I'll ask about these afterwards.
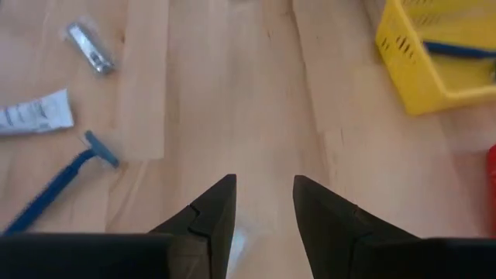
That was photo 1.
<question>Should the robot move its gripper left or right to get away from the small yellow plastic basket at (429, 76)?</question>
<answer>left</answer>
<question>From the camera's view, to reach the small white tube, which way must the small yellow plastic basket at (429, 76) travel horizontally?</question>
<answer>left</answer>
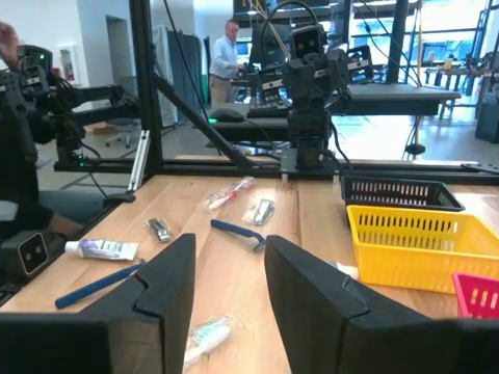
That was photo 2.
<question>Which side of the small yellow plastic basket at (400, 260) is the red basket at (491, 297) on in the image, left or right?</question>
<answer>right</answer>
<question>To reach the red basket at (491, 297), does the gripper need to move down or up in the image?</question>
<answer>down</answer>
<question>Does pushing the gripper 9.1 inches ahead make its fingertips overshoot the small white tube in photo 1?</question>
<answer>yes</answer>
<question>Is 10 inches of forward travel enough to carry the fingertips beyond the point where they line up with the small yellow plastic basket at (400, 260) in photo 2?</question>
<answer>yes</answer>
